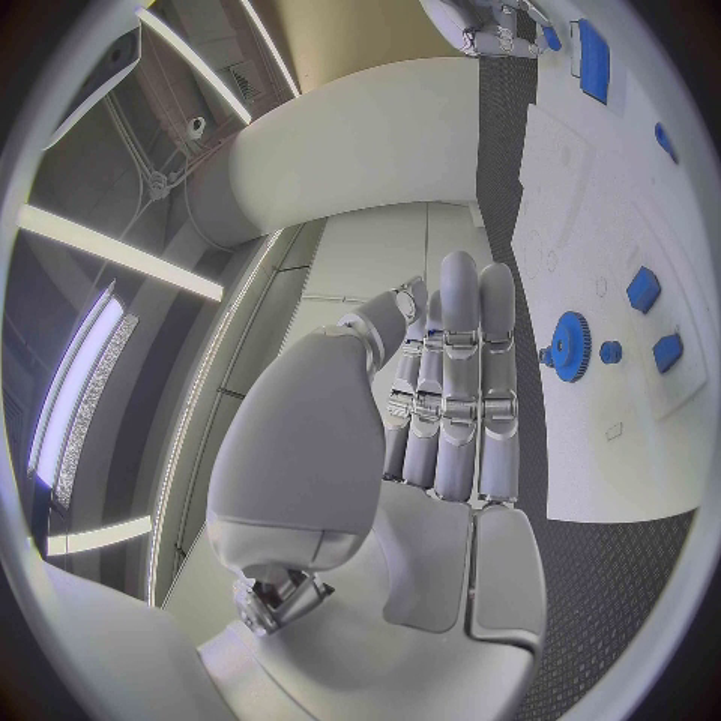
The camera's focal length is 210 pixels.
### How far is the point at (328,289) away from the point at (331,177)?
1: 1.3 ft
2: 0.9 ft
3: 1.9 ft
3

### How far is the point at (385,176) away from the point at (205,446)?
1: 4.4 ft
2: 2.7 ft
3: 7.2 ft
3

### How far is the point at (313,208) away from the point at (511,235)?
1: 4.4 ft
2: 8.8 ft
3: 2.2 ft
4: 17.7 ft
1

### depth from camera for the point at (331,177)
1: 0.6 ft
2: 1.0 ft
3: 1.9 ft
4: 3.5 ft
4

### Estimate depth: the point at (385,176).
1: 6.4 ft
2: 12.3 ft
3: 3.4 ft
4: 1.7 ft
3

